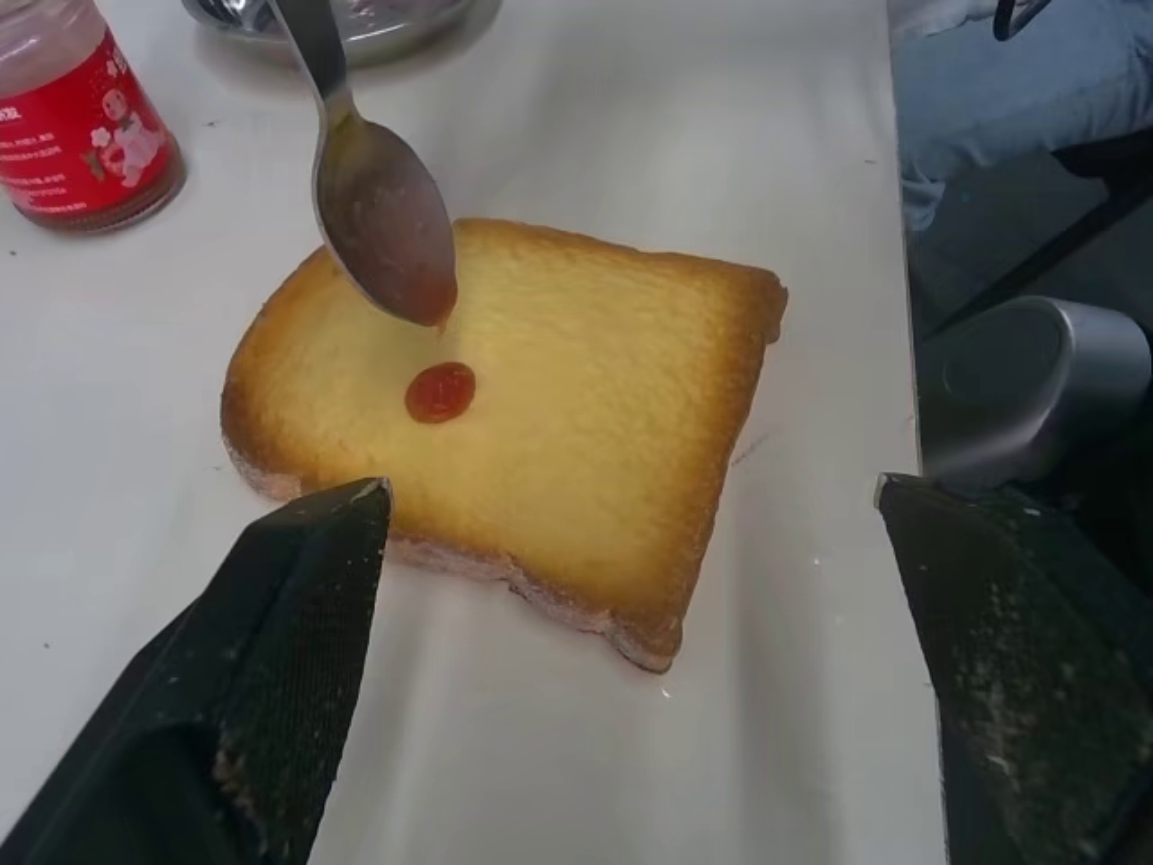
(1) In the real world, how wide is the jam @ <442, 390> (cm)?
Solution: 1.7 centimetres.
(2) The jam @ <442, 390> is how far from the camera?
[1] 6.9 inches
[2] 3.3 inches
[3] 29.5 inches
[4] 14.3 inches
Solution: [1] 6.9 inches
